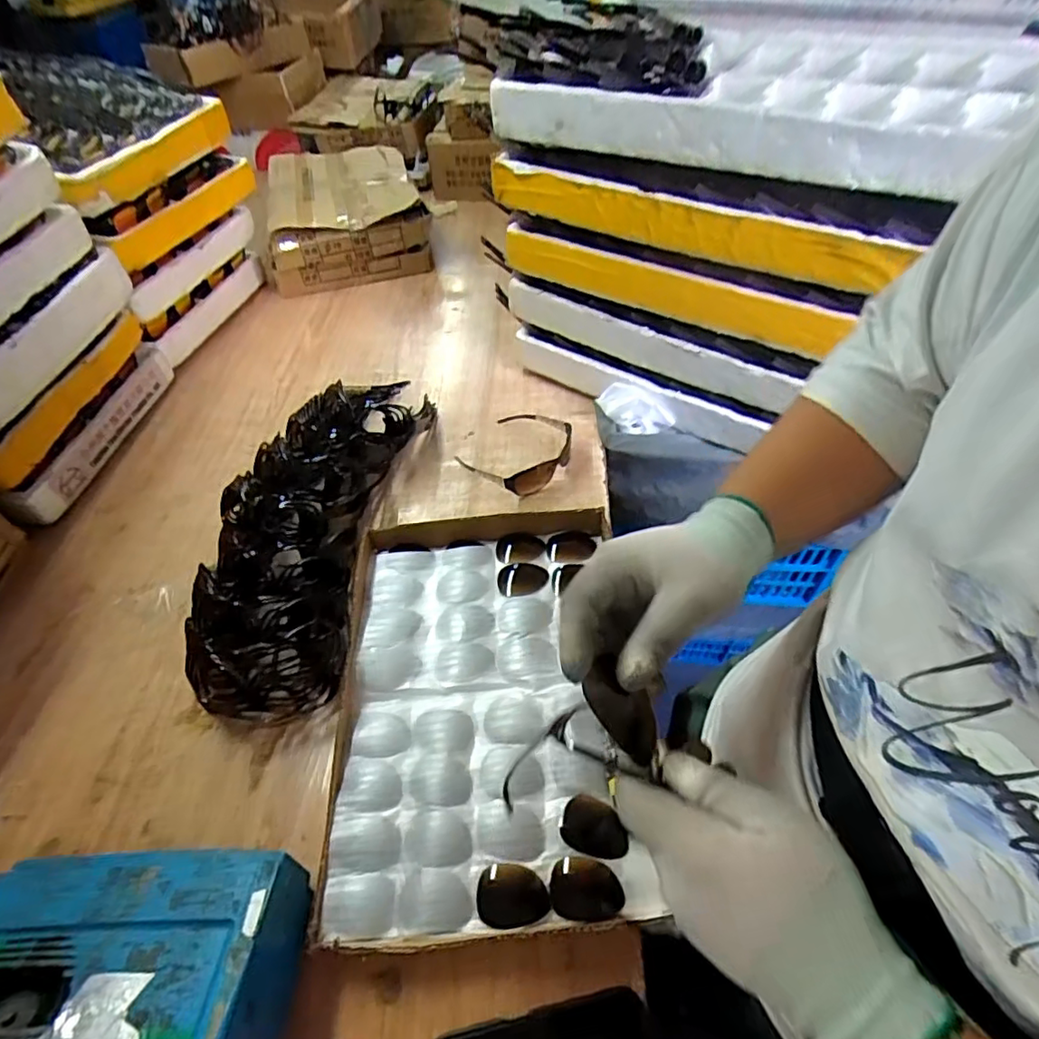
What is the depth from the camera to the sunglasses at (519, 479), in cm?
86.7
